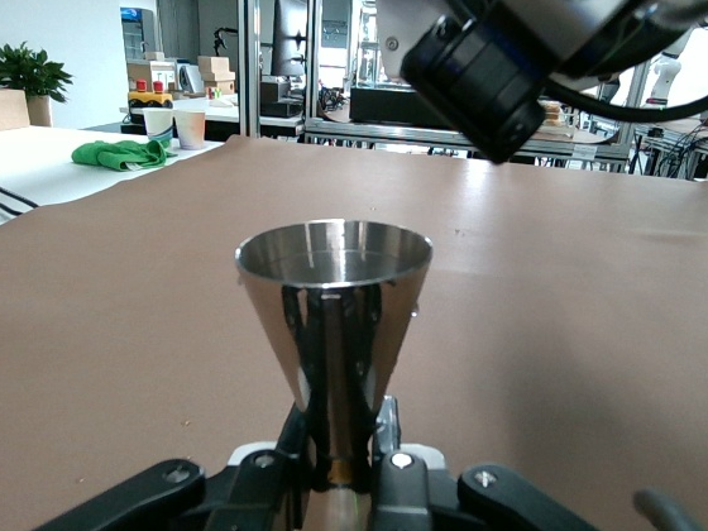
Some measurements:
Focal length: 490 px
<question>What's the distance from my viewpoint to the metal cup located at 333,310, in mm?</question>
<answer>105mm</answer>
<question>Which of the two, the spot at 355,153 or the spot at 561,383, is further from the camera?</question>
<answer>the spot at 355,153</answer>
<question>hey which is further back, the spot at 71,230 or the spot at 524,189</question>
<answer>the spot at 524,189</answer>
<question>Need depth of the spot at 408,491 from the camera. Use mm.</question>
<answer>109mm</answer>
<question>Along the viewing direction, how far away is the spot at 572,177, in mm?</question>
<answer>1072mm</answer>
